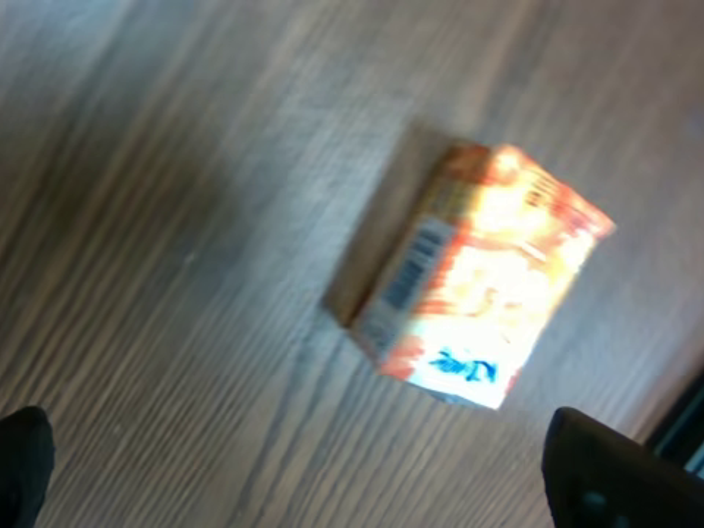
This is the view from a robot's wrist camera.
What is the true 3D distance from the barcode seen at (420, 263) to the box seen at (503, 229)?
approximately 1.0 inches
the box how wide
approximately 2.1 inches
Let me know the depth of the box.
approximately 5.2 inches
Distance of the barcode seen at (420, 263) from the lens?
approximately 5.6 inches
